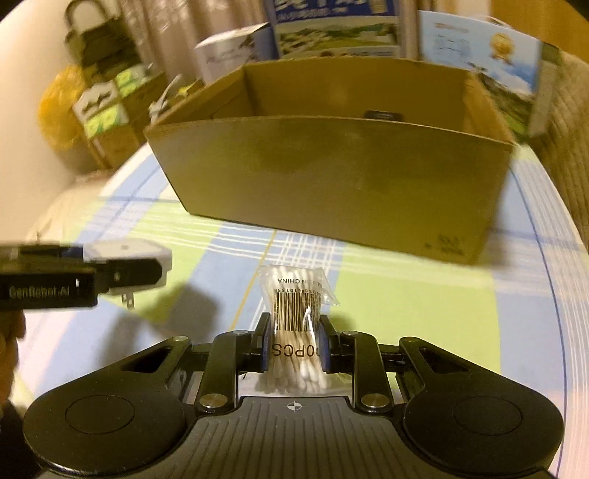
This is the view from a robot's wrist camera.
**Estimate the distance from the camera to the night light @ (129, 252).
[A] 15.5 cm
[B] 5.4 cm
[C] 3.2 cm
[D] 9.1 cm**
[A]

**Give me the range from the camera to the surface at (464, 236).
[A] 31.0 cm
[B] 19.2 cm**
[B]

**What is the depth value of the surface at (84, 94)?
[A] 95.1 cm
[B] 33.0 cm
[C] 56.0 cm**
[A]

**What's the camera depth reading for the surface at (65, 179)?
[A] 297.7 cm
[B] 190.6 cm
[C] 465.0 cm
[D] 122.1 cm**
[D]

